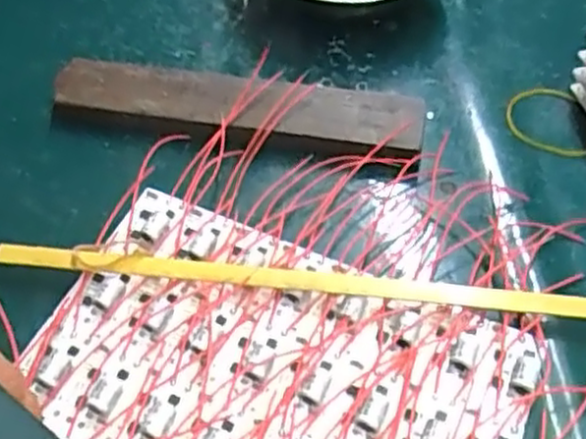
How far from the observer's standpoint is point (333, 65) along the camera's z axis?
17.09 inches

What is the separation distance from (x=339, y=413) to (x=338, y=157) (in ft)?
0.45

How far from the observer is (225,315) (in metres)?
0.33

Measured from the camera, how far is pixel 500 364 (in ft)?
1.03

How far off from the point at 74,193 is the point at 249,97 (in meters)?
0.10

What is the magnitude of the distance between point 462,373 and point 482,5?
258mm

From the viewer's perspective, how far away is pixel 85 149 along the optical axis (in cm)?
39.8

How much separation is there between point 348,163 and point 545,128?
113 mm

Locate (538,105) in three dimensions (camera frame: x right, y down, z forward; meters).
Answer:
(0.138, -0.065, 0.408)

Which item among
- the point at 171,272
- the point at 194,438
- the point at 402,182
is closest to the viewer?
the point at 194,438

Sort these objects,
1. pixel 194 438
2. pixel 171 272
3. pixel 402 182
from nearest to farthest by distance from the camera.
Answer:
pixel 194 438 → pixel 171 272 → pixel 402 182

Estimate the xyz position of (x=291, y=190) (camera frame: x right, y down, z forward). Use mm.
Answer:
(-1, -15, 371)

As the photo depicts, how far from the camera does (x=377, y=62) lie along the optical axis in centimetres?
43.3

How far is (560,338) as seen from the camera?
33.3cm

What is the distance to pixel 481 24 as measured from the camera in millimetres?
454

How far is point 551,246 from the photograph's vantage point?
35.2cm

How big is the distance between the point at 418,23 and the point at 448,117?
0.09 m

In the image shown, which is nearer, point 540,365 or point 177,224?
point 540,365

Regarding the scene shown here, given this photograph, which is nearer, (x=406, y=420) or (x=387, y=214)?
(x=406, y=420)

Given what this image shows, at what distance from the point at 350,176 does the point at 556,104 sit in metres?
0.13

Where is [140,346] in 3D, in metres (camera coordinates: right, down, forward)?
(-0.067, 0.055, 0.325)

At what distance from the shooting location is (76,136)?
404 mm

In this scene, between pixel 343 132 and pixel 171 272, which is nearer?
pixel 171 272
